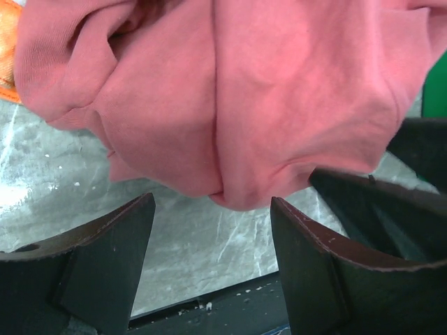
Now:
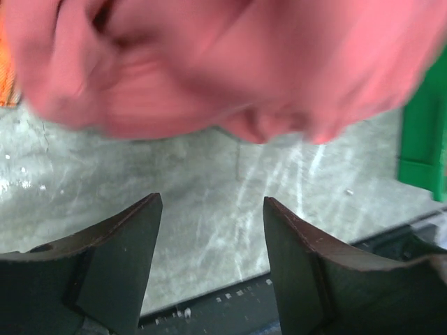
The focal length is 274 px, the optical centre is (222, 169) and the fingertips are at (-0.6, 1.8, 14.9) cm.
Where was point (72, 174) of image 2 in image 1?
[102, 171]
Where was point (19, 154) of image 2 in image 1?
[57, 153]
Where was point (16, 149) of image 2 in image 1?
[54, 148]
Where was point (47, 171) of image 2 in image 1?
[81, 169]
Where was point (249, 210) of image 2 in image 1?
[268, 207]
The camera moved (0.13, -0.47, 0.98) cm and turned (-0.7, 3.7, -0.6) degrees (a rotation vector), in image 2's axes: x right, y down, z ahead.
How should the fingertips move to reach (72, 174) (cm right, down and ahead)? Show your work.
Match in image 1: (102, 171)
Lens distortion: small
Corrected for the turn = (102, 171) rotated by (0.7, -3.7, 0.6) degrees = (80, 166)
Parallax in x = 80 - 72 = 8 px, too small to triangulate
Depth by eye ~ 18.0 cm
Right of the camera = (x - centre x) * depth / focal length = (72 - 222) * 18.0 / 274 = -9.9 cm
Down from the camera = (y - centre y) * depth / focal length = (174 - 169) * 18.0 / 274 = 0.3 cm
From the fingertips = (right, down, depth) - fingertips = (-9.9, 0.3, 18.0) - (-0.6, 1.8, 14.9) = (-9.3, -1.5, 3.1) cm
If I closed now, would that point be between the fingertips? no
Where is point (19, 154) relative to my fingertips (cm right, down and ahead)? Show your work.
Match in image 1: (57, 153)
Lens distortion: small
Corrected for the turn = (57, 153) rotated by (0.7, -3.7, 0.6) degrees = (32, 147)
Parallax in x = 32 - 19 = 13 px
Pixels from centre = 32 - 222 = -190 px
Depth = (focal length * move right - pixels from centre * move ahead) / parallax = (274 * 0.13 - (-190) * 0.98) / 13 = (35.62 - (-186.2)) / 13 = 221.82 / 13 = 17.1 cm
Right of the camera = (x - centre x) * depth / focal length = (19 - 222) * 17.1 / 274 = -12.7 cm
Down from the camera = (y - centre y) * depth / focal length = (154 - 169) * 17.1 / 274 = -0.9 cm
From the fingertips = (right, down, depth) - fingertips = (-12.7, -0.9, 17.1) - (-0.6, 1.8, 14.9) = (-12.1, -2.7, 2.2) cm
If I closed now, would that point be between the fingertips? no
